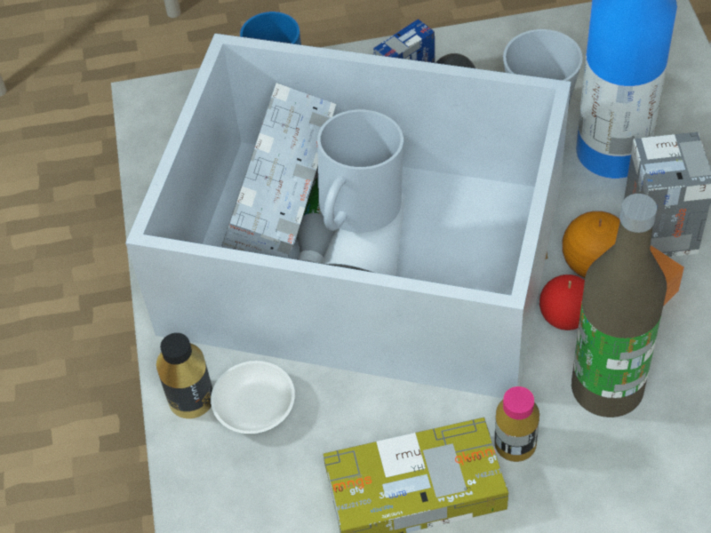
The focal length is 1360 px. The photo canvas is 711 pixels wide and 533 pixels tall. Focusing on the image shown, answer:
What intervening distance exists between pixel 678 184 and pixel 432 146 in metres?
0.296

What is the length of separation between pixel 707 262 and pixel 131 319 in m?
1.105

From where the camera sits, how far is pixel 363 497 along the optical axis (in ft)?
4.351

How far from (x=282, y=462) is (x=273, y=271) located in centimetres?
20.5

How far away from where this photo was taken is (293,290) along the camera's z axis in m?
1.357

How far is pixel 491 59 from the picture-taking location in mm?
1717

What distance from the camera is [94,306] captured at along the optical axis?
232.4 cm

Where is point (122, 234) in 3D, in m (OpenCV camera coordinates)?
(-0.413, -0.057, 2.413)

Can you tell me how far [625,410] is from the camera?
1.400 m

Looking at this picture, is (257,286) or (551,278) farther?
(551,278)

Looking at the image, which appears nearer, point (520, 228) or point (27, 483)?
point (520, 228)

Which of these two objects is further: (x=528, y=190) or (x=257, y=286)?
(x=528, y=190)

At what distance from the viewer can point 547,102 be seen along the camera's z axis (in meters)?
1.470

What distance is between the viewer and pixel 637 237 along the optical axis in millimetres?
1198

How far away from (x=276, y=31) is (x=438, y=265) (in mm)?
368

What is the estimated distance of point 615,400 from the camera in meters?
1.378

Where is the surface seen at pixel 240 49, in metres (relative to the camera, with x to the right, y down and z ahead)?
(-0.128, -0.242, 1.521)
